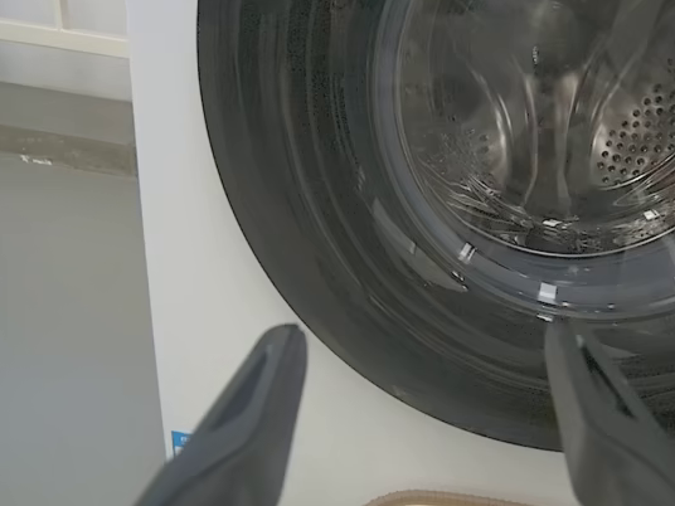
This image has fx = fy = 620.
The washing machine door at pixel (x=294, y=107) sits 354 millimeters from the camera.
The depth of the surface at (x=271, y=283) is 400 millimeters.
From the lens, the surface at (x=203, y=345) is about 470 millimeters away.
